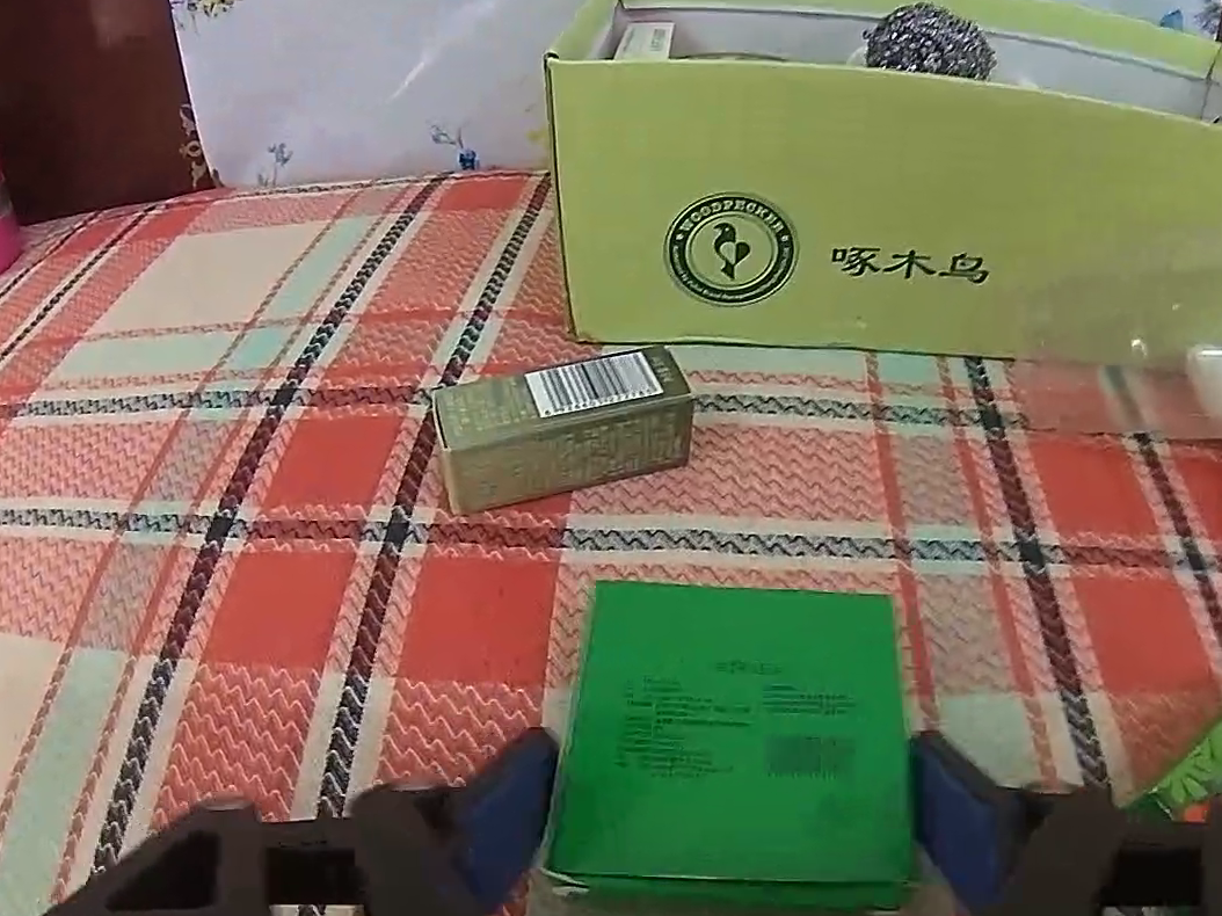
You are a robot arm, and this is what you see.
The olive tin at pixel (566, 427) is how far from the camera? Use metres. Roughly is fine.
approximately 0.19 m
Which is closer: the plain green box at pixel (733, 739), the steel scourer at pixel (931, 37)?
the plain green box
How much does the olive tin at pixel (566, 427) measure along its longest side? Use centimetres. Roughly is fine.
approximately 6 cm
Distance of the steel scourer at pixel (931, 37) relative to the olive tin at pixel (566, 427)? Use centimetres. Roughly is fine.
approximately 20 cm
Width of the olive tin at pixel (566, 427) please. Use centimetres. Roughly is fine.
approximately 3 cm
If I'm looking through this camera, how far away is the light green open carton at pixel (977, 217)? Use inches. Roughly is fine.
approximately 9 in
